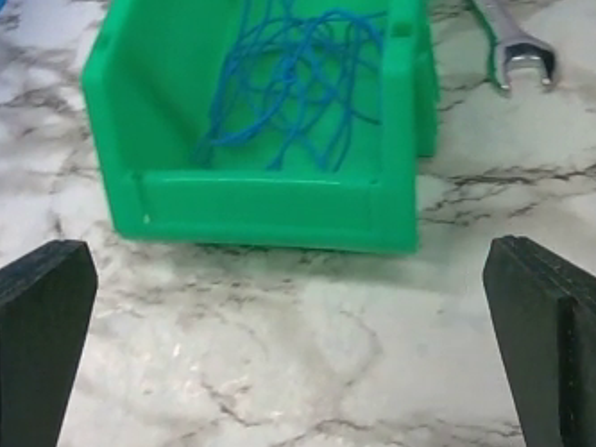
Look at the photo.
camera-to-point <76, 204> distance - 331 millimetres
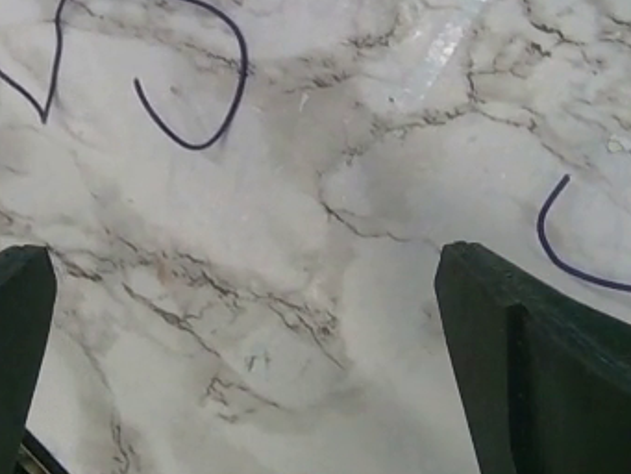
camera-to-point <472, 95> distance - 235 millimetres
